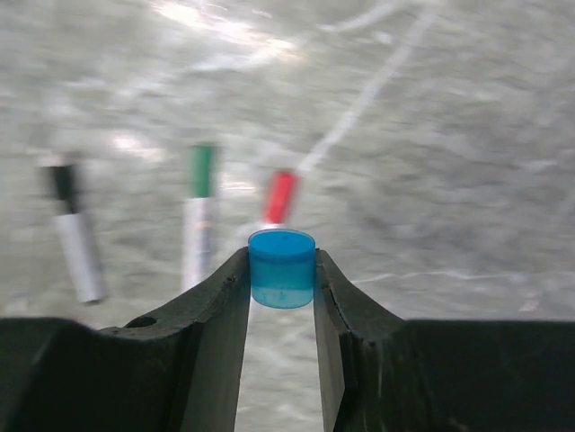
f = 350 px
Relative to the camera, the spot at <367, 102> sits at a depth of 193 millimetres.
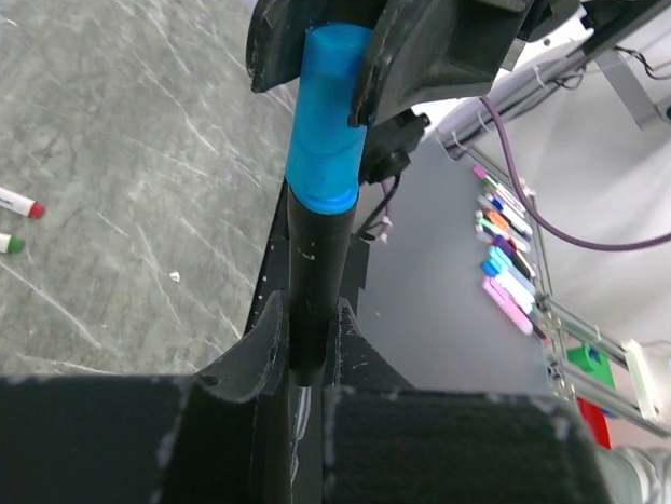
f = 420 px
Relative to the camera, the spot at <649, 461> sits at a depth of 821 millimetres.
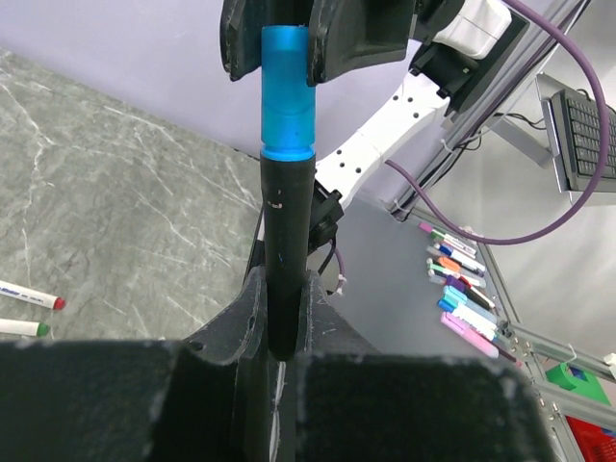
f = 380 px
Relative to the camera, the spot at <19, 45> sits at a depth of 671 millimetres.
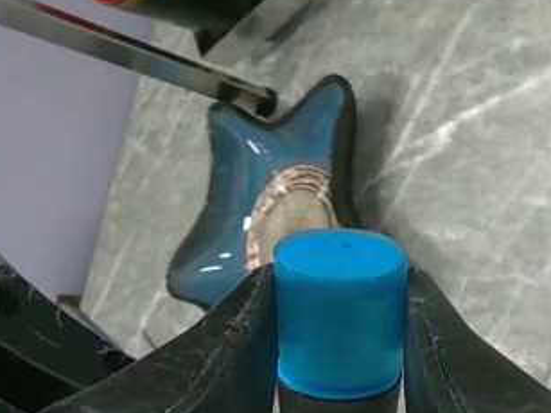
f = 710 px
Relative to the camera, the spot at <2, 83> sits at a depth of 677 millimetres.
